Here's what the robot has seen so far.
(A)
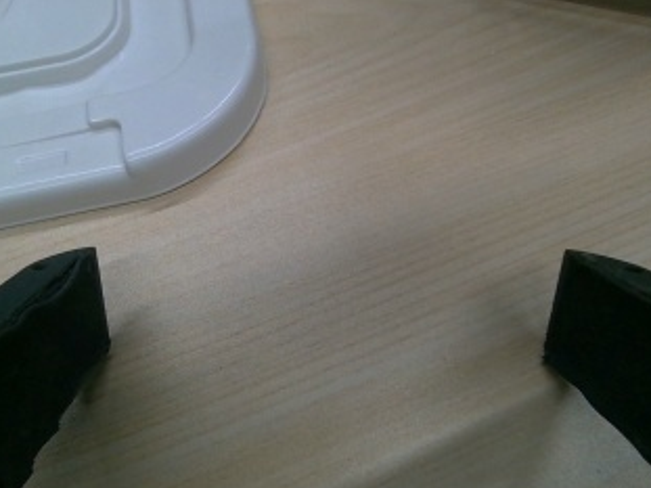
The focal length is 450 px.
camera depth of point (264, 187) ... 115 mm
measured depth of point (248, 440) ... 90 mm
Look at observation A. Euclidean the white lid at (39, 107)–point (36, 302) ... 74 mm
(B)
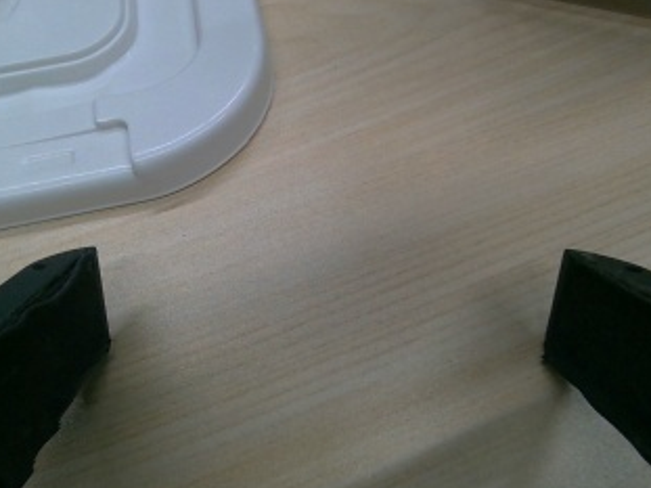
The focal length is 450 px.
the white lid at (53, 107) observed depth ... 112 mm
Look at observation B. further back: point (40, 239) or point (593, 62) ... point (593, 62)
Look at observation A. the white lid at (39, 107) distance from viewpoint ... 112 mm
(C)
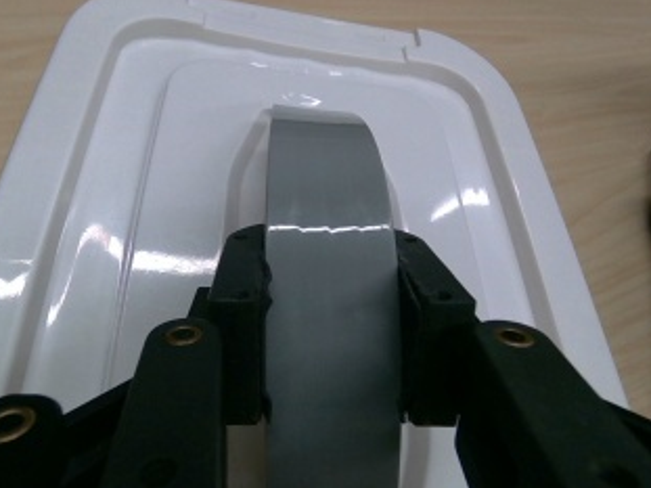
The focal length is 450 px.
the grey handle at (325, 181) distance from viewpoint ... 107 mm
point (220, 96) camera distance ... 205 mm
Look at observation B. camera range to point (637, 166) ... 127 mm
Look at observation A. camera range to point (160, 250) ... 105 mm
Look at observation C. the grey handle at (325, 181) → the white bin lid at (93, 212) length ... 101 mm
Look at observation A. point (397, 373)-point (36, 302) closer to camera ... point (36, 302)
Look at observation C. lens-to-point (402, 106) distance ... 234 mm
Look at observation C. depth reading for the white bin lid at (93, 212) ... 161 mm
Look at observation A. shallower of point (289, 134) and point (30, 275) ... point (30, 275)
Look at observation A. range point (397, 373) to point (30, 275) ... 73 mm
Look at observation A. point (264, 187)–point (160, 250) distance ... 30 mm
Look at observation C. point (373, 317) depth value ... 89 mm
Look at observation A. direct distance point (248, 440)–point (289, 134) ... 76 mm
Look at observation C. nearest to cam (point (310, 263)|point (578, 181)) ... point (310, 263)
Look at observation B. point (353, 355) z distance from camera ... 100 mm
